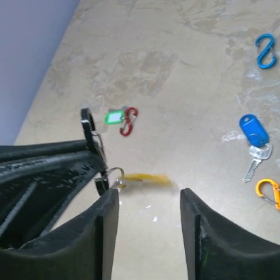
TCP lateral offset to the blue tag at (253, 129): right: 12.6 cm
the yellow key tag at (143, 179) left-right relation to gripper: left
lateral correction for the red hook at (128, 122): left
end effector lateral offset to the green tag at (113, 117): left: 6.5 cm
